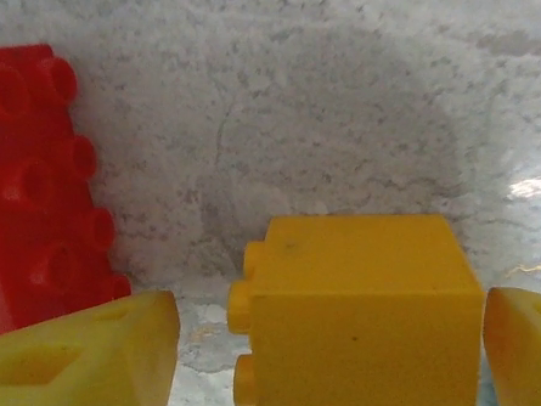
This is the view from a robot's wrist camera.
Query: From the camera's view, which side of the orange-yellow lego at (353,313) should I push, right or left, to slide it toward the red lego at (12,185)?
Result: right
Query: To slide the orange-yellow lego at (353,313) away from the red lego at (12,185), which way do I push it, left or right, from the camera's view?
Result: right
